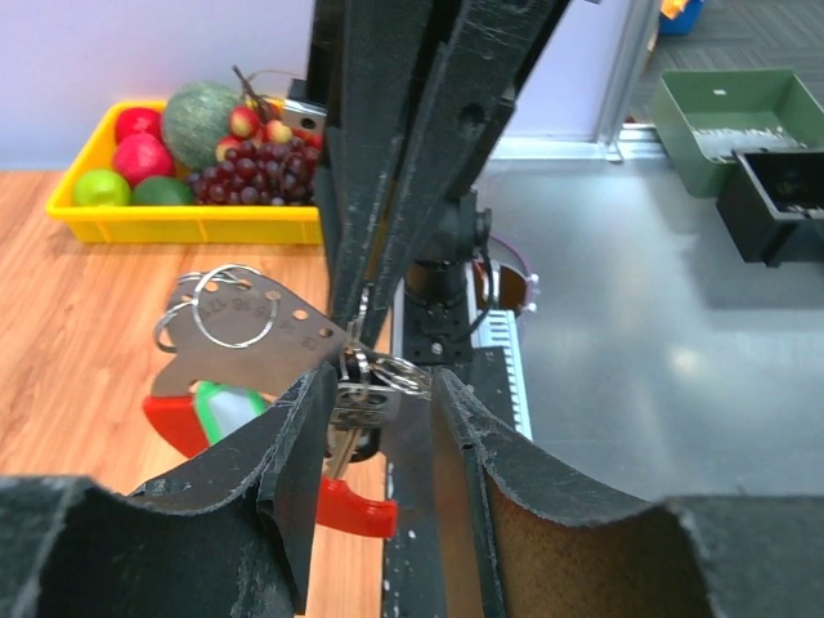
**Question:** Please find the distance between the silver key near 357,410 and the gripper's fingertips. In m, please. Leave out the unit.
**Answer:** 0.026

